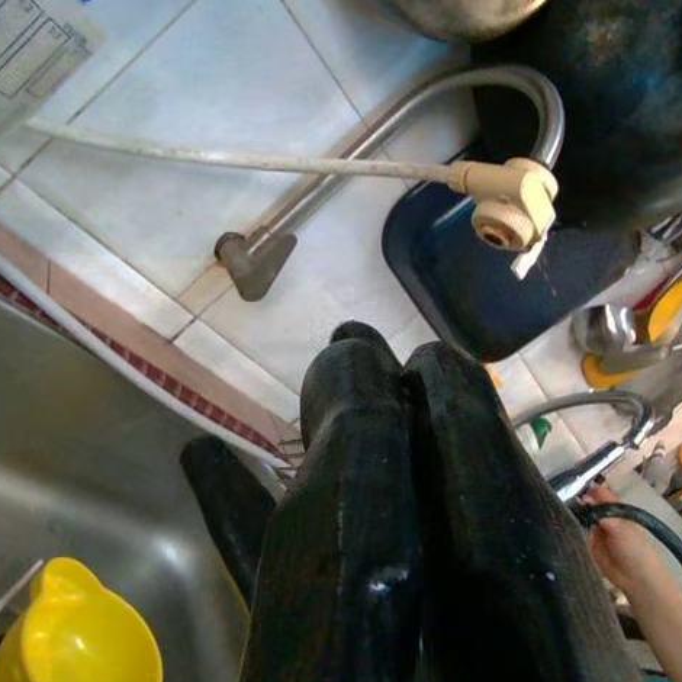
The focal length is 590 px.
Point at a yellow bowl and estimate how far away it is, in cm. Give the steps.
Location: (81, 642)
Edges: (12, 627), (148, 627)
Apparent size = 148 - 12 = 136 px
True size: about 9.5 cm
Depth = focal length * true size / apparent size = 590 * 9.5 / 136 = 41.2 cm
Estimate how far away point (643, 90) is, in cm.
42.3
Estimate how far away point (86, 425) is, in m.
0.470
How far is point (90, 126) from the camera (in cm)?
42.5
